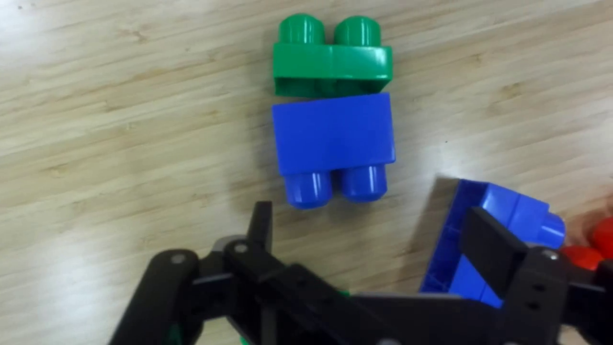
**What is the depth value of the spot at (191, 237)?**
21.4 cm

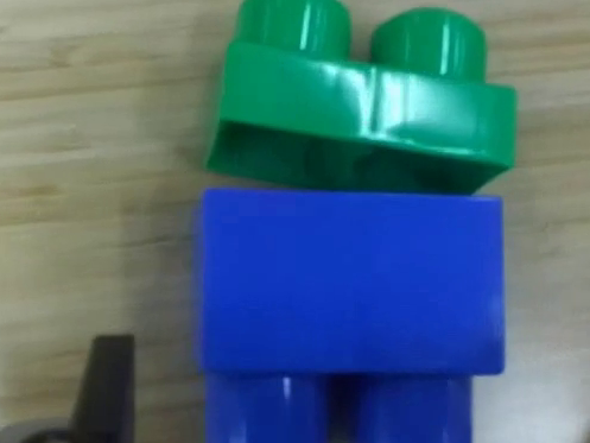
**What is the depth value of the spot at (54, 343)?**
19.4 cm

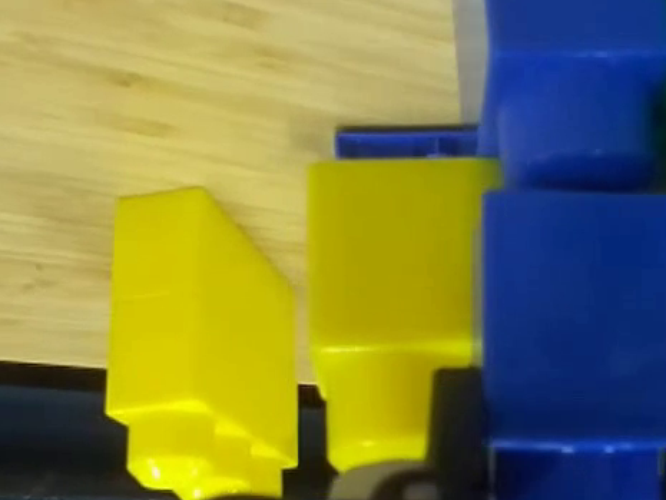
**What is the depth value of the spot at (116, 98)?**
31.8 cm

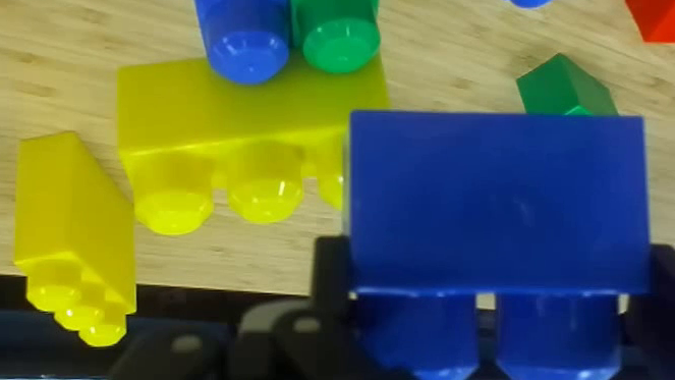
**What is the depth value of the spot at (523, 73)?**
43.6 cm

